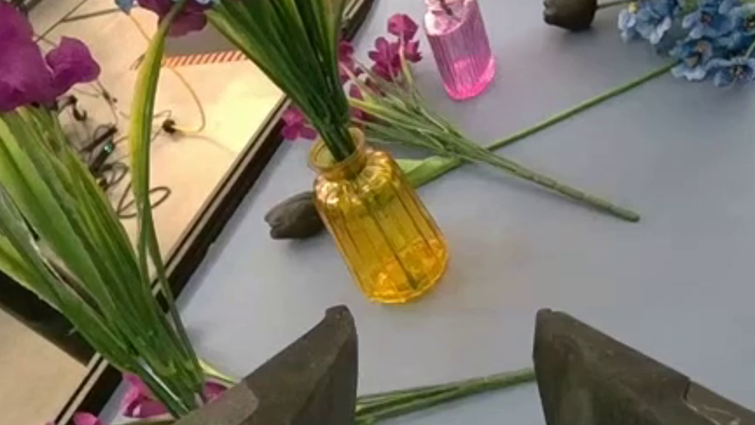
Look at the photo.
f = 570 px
Quick one: in the hand's frame, is the pink vase at column 457, row 42 up or down from the tool line, and how far, in cm? Tell me briefly.

Target offset 4.5 cm up.

In the gripper's own frame, what is the left/right and up/down move toward the magenta sprig at column 395, row 70, in cm? Tell me briefly.

Translate 1.2 cm left and 1.9 cm up.

Left/right offset of the pink vase at column 457, row 42 with respect to the end effector, in cm? Tell me briefly.

Should be 3.8 cm right.

Is the magenta sprig at column 395, row 70 still farther away than 100 cm along the line the tool tip is pointing? Answer yes or no.

no

Should the hand be moved left or right to match up with the yellow vase at column 378, row 229? Tell me briefly.

Should be left.

